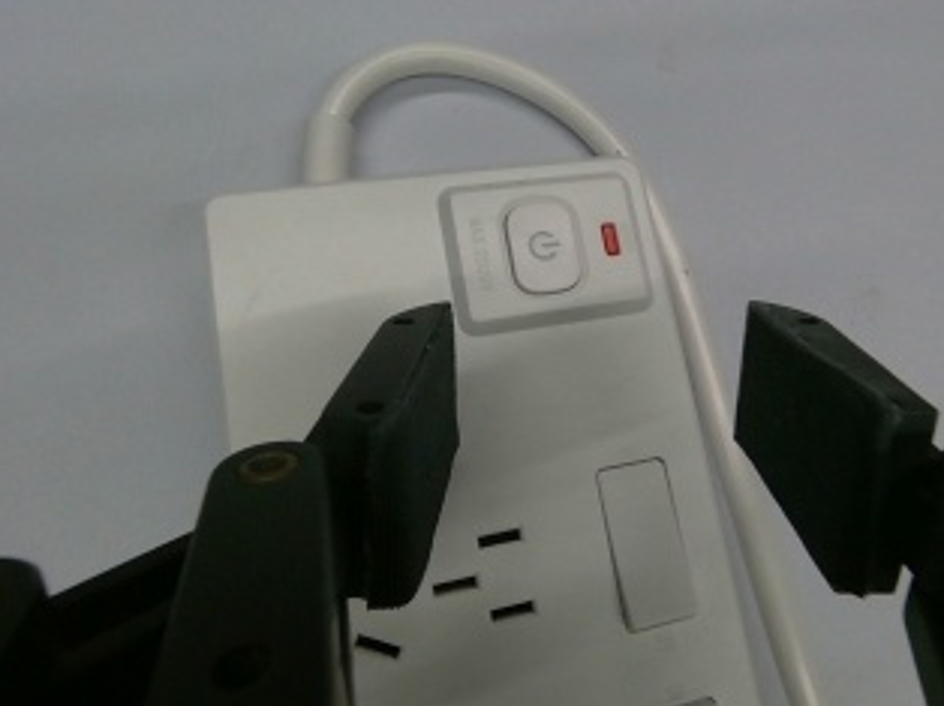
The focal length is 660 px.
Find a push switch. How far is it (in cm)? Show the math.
Location: (539, 229)
Opposite edges: (536, 199), (551, 294)
Apparent span = √((551 − 536)² + (294 − 199)²) = 96 px
Actual span ≈ 1.9 cm
Distance from the camera = focal length × actual span / apparent span = 660 × 1.9 / 96 = 13.1 cm
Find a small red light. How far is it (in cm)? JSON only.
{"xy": [605, 226], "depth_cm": 12.9}
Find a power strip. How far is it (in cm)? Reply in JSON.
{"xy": [575, 611], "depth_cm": 11.5}
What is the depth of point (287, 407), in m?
0.11
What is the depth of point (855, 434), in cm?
7.7
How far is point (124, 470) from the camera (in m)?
0.13
